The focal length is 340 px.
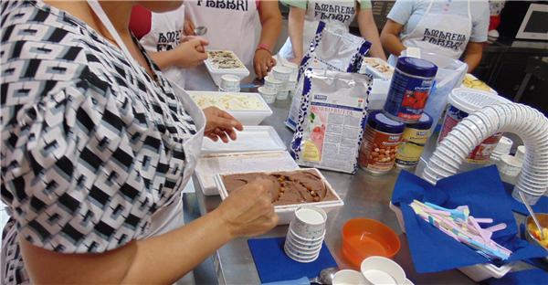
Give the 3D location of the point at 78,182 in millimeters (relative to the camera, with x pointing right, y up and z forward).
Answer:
(-312, -63, 534)

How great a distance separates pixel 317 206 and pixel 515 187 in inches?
34.0

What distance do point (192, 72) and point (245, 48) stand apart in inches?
26.4

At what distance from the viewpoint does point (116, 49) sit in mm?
689

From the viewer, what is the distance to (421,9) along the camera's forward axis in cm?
296

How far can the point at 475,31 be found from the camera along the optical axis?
303 cm

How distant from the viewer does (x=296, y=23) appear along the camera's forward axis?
8.98 feet

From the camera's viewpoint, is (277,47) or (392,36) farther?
(277,47)

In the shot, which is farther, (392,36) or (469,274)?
(392,36)

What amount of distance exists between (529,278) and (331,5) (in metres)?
2.43

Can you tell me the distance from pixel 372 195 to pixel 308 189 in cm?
31

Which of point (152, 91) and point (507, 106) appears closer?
point (152, 91)

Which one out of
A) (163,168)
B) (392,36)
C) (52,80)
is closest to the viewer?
(52,80)

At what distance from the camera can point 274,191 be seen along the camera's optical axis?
1014 mm

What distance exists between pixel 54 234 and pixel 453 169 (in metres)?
1.10

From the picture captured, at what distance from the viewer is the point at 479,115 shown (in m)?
1.08

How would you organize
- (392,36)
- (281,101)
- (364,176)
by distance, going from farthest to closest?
(392,36) → (281,101) → (364,176)

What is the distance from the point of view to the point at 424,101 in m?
1.26

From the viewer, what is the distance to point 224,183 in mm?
1041

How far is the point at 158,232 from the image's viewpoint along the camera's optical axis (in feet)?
3.24

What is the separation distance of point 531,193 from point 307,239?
93 centimetres

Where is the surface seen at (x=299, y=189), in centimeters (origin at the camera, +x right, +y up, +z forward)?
(8, -15, 107)

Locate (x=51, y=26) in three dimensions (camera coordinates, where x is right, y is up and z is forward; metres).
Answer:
(-0.37, 0.19, 0.56)
